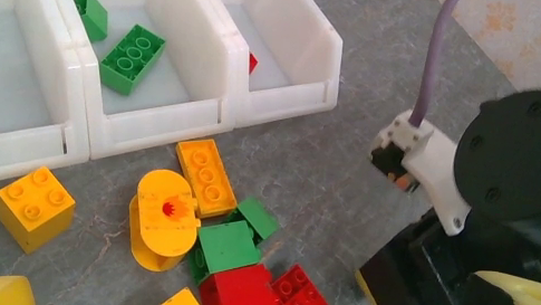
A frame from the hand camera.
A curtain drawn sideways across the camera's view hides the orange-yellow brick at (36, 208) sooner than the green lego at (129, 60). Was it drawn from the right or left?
Left.
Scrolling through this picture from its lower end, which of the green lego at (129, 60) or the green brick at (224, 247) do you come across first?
The green brick.
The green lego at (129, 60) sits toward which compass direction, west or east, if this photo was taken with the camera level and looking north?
West.
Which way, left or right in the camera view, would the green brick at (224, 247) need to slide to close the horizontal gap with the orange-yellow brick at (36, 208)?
Left.
